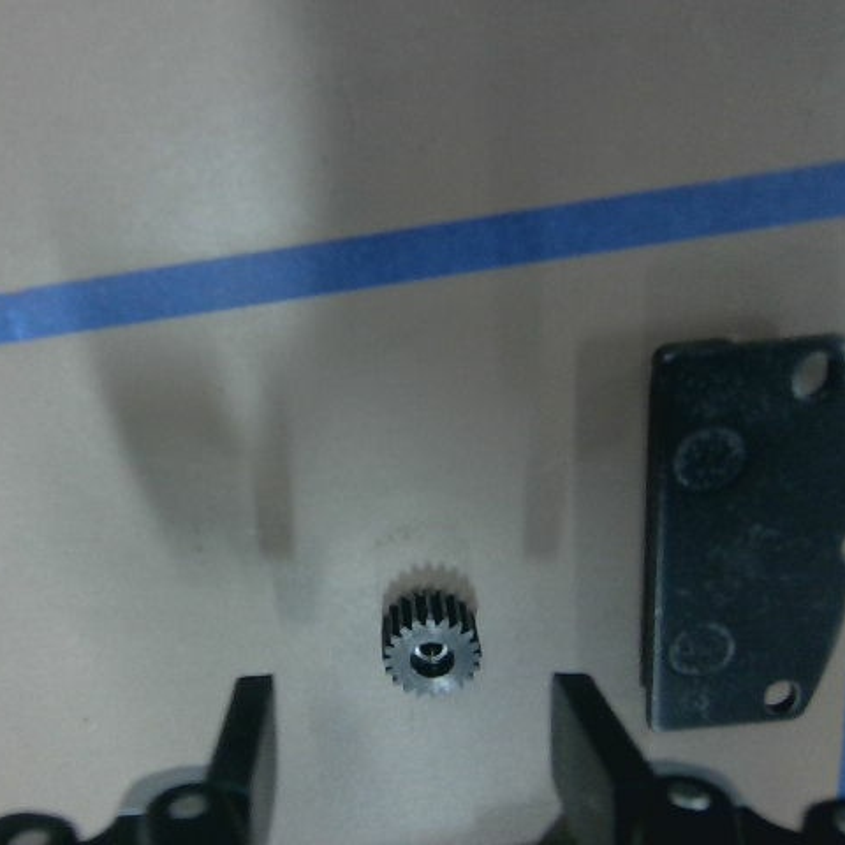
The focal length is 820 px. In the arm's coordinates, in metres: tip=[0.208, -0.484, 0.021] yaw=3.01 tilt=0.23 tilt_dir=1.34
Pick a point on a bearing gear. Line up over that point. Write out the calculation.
Bearing gear: pixel (432, 638)
Going straight down, the gripper lands at: (407, 657)
Gap right in the image ≈ 0.005 m
Gap up in the image ≈ 0.005 m
Image right, in the arm's axes = (cos(yaw), sin(yaw)) = (cos(3.01), sin(3.01)) = (-0.991, 0.131)
Image up, in the arm's axes = (-sin(yaw), cos(yaw)) = (-0.131, -0.991)
Move = gap right · image right + gap up · image up = 0.005 · (-0.991, 0.131) + 0.005 · (-0.131, -0.991) = (-0.006, -0.004) m
Target = tip + move = (0.208, -0.484) + (-0.006, -0.004) = (0.202, -0.488) m
Distance to move = √((-0.006)² + (-0.004)²) = 0.007 m
Lined up before the move (within 0.02 m)? 0.007 < 0.02, so yes
